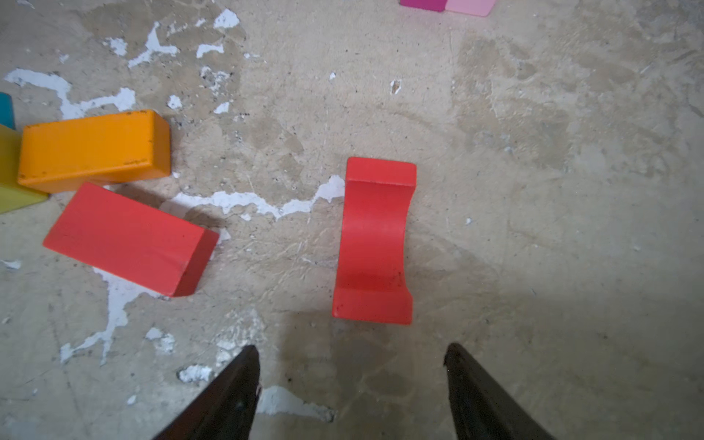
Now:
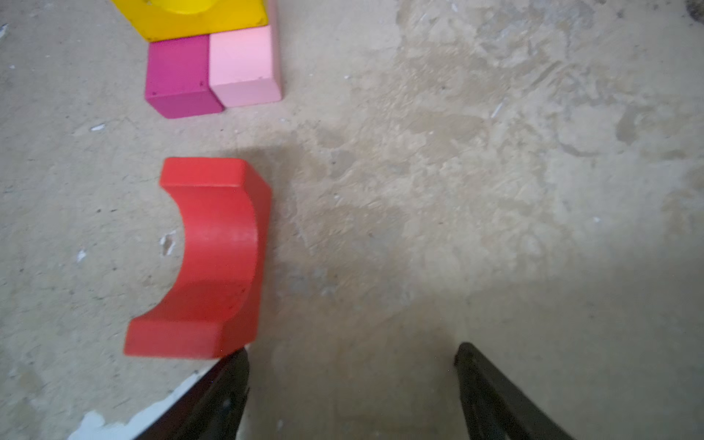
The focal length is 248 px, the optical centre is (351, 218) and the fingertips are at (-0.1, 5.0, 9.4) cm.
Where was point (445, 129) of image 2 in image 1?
[605, 71]
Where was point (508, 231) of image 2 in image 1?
[643, 149]
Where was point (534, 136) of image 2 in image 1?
[671, 94]
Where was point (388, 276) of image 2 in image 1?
[553, 153]
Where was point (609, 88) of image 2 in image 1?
out of view
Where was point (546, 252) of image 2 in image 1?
[669, 171]
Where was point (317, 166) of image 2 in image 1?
[508, 67]
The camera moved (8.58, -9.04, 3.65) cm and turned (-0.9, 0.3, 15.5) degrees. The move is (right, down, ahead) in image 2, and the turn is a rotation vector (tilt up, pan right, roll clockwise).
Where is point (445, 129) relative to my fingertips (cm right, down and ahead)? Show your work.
In image 1: (605, 71)
Lens distortion: small
Without the rotation = (605, 71) rotated by (0.9, -0.3, -15.5) degrees = (556, 3)
Parallax in y = 3 − 129 = -126 px
Pixels from centre = 3 − 218 = -215 px
Depth = (focal length × move down − pixels from centre × move ahead) ÷ parallax = (248 × (-9.04) − (-215) × 3.65) ÷ (-126) = (-2241.92 − (-784.75)) ÷ (-126) = -1457.17 ÷ (-126) = 11.6 cm
Right of the camera ≈ 4.4 cm
Down from the camera ≈ -3.9 cm
Offset = (right, down, depth) − fingertips = (4.4, -3.9, 11.6) − (-0.1, 5.0, 9.4) = (4.5, -8.9, 2.2) cm
Between the fingers? no
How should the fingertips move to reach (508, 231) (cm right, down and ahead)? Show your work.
In image 1: (643, 149)
Lens distortion: small
Without the rotation = (643, 149) rotated by (0.9, -0.3, -15.5) degrees = (612, 70)
Parallax in y = 70 − 231 = -161 px
Pixels from centre = 70 − 218 = -148 px
Depth = (focal length × move down − pixels from centre × move ahead) ÷ parallax = (248 × (-9.04) − (-148) × 3.65) ÷ (-161) = (-2241.92 − (-540.2)) ÷ (-161) = -1701.72 ÷ (-161) = 10.6 cm
Right of the camera = (x − centre x) × depth ÷ focal length = (508 − 351) × 10.6 ÷ 248 = 6.7 cm
Down from the camera = (y − centre y) × depth ÷ focal length = (231 − 218) × 10.6 ÷ 248 = 0.6 cm
Offset = (right, down, depth) − fingertips = (6.7, 0.6, 10.6) − (-0.1, 5.0, 9.4) = (6.8, -4.4, 1.2) cm
Between the fingers? no
